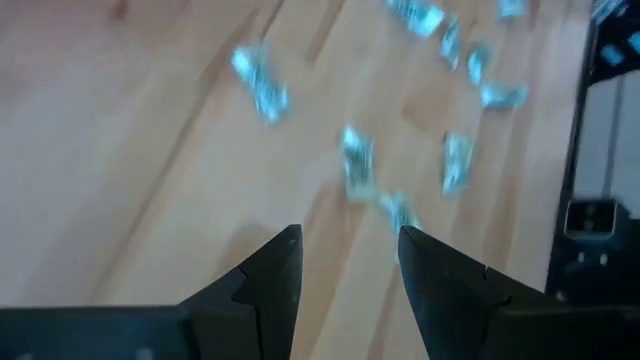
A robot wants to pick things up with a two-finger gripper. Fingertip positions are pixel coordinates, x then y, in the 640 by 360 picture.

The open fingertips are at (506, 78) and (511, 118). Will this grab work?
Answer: Yes

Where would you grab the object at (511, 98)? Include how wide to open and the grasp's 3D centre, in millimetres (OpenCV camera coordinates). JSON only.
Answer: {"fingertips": [[499, 77], [505, 116]], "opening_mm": 43, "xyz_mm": [192, -93, 344]}

